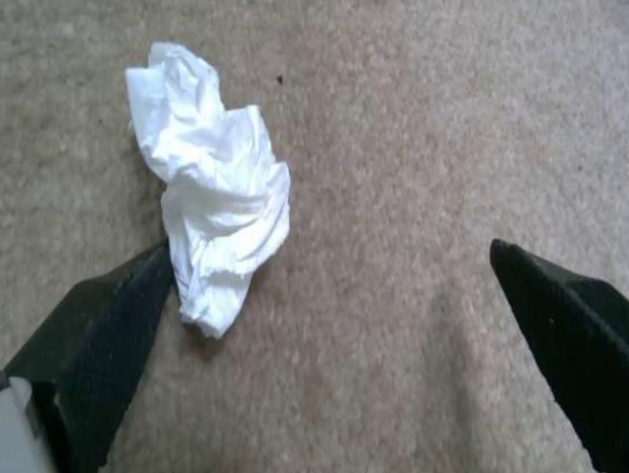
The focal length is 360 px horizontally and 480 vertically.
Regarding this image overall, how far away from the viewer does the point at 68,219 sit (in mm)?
115

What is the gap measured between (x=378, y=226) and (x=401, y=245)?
1.1 cm

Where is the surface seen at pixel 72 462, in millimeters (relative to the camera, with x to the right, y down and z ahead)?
(-48, 33, 67)

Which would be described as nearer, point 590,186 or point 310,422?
point 310,422

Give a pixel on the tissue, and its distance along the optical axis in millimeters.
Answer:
(210, 185), 103 millimeters

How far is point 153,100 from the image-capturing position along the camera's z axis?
10.4 cm

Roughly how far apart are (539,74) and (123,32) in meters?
0.205

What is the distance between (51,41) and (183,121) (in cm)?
7.2

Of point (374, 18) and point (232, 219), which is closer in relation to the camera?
point (232, 219)

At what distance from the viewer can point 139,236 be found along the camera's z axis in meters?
0.119

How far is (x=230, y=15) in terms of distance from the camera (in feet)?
0.505

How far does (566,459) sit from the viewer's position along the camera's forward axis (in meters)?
0.139

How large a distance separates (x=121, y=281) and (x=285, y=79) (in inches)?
3.71

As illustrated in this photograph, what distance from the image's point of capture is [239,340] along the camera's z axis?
12.0 cm

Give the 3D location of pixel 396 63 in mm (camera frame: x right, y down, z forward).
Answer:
(39, -61, 170)

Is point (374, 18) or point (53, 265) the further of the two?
point (374, 18)

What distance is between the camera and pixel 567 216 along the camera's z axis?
173 millimetres

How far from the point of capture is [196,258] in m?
0.106
